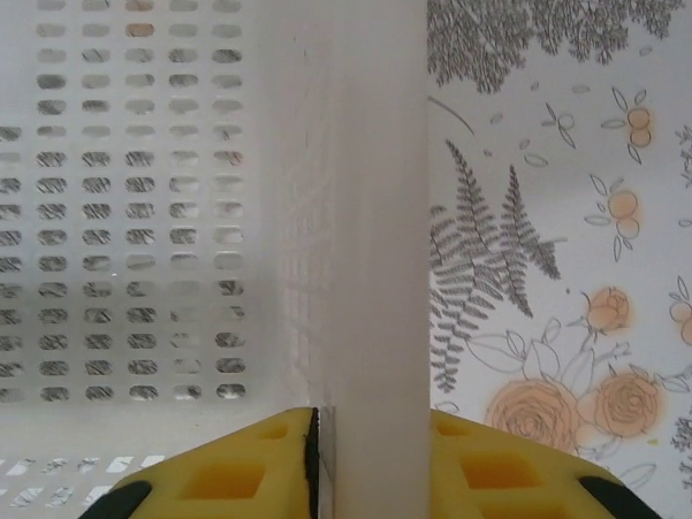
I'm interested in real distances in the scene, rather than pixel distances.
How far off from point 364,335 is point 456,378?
4.77 inches

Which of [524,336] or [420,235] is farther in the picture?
[524,336]

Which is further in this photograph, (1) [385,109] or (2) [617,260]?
(2) [617,260]

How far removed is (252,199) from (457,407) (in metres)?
0.115

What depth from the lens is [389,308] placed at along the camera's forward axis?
71 millimetres

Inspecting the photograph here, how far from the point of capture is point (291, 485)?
0.065 metres

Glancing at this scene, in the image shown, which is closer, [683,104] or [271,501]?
[271,501]

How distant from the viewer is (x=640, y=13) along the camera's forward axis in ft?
0.607

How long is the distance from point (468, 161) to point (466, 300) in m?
0.056

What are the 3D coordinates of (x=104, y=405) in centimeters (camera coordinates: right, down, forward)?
(-9.1, 5.5, 17.1)

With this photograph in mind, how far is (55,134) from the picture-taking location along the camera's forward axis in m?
0.169

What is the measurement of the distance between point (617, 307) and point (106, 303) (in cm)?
20.4

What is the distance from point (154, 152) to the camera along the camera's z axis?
0.171m

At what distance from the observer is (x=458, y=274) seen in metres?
0.180

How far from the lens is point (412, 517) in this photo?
6.8 cm

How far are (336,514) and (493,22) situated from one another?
0.188 m

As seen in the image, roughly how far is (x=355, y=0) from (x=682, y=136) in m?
0.180

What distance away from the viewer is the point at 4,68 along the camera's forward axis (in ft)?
0.549

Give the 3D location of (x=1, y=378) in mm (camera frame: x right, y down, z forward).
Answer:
(-127, 44, 168)

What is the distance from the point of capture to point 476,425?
0.262 ft

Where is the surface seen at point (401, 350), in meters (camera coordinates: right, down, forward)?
(0.009, 0.014, 0.070)
